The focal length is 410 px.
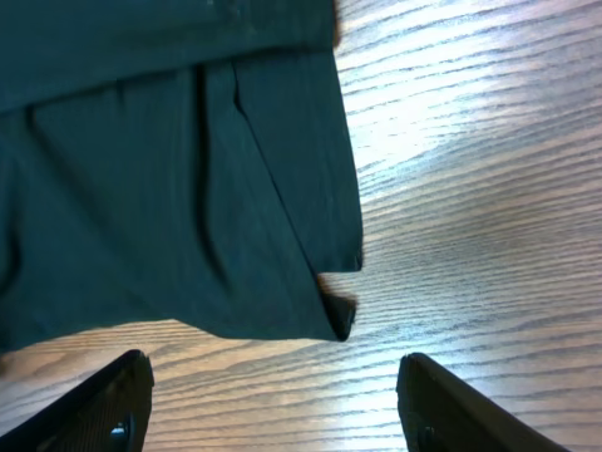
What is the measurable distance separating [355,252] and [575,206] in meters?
0.10

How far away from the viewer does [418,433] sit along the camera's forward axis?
85 mm

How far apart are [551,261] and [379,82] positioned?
0.12 metres

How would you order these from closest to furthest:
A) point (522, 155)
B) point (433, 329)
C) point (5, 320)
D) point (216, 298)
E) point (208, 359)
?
point (522, 155) → point (433, 329) → point (216, 298) → point (208, 359) → point (5, 320)

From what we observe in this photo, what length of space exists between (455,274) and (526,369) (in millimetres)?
60

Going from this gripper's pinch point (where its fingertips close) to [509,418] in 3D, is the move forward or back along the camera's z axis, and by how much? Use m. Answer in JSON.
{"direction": "back", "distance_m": 0.030}

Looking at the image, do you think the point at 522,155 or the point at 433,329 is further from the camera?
the point at 433,329

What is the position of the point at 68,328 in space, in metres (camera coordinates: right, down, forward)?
(-0.183, 0.081, 0.307)

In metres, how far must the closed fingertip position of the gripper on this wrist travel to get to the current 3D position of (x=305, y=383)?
0.17

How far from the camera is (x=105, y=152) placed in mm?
261

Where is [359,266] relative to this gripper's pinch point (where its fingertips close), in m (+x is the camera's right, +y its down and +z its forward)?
(0.039, -0.012, 0.134)

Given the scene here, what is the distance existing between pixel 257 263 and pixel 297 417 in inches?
4.23

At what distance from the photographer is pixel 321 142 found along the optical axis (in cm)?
22.2

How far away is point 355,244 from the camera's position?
0.745ft

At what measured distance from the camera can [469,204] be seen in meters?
0.21

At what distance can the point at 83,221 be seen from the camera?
0.28 m

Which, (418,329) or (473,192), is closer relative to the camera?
(473,192)

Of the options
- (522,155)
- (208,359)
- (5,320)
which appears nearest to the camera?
(522,155)

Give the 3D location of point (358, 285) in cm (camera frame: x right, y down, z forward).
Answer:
(3.2, 3.4, 23.3)

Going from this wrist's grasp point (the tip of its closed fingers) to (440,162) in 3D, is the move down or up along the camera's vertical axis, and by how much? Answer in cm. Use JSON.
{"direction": "up", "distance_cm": 6.6}

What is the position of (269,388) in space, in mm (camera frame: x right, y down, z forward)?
(-21, 107, 266)

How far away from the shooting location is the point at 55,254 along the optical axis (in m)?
0.29

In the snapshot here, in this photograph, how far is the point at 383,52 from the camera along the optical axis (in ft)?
0.67

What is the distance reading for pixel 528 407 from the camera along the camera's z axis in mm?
218

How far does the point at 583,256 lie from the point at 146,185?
241 mm

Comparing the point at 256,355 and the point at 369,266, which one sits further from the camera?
the point at 256,355

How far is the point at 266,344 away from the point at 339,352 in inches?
1.86
